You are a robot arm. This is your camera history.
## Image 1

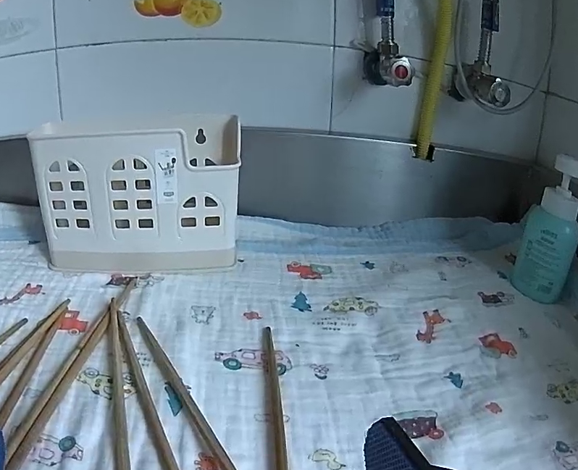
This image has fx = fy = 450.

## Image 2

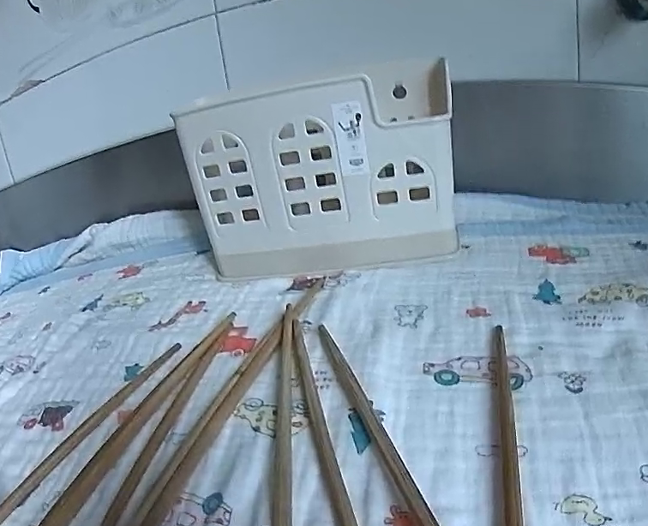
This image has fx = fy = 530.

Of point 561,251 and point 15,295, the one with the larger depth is point 15,295.
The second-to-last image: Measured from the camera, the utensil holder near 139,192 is 38.3 centimetres away.
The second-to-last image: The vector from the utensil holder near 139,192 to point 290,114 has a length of 23.4 centimetres.
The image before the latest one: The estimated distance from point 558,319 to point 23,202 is 65.8 centimetres.
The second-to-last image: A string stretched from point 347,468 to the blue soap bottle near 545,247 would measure 34.7 centimetres.
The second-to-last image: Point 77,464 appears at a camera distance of 21.1 centimetres.
